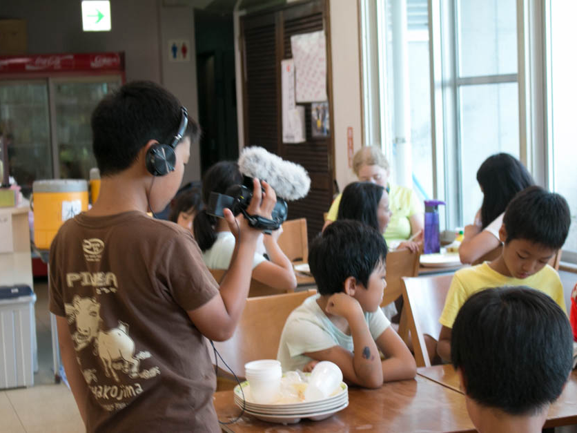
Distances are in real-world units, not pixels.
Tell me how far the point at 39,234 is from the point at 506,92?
2730mm

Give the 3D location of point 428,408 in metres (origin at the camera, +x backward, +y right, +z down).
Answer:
(-1.72, 0.32, 0.44)

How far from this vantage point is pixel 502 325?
1.16 meters

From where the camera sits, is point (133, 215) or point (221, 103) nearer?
point (133, 215)

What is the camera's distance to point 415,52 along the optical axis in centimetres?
532

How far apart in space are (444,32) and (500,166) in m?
1.65

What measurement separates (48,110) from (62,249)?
24.8 feet

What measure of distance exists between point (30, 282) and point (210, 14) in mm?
5970

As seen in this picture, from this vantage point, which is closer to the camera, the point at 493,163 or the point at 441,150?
the point at 493,163

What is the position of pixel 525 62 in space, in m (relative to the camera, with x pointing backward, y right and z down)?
(-3.94, 1.25, -0.81)

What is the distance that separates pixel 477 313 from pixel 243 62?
262 inches

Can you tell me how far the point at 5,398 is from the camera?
13.4 ft

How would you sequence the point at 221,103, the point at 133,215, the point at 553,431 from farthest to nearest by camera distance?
1. the point at 221,103
2. the point at 553,431
3. the point at 133,215

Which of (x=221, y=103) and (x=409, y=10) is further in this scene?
(x=221, y=103)

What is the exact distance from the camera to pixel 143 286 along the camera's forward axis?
4.22ft

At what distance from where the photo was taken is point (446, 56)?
482cm

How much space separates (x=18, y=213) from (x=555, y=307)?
147 inches

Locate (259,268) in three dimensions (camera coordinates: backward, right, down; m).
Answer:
(-3.03, -0.12, 0.21)

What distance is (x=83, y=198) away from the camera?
4.09m

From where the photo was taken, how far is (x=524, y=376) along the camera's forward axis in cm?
115

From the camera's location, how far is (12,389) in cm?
424

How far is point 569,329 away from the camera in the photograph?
3.98ft

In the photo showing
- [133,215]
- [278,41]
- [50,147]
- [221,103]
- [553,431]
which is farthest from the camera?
[221,103]
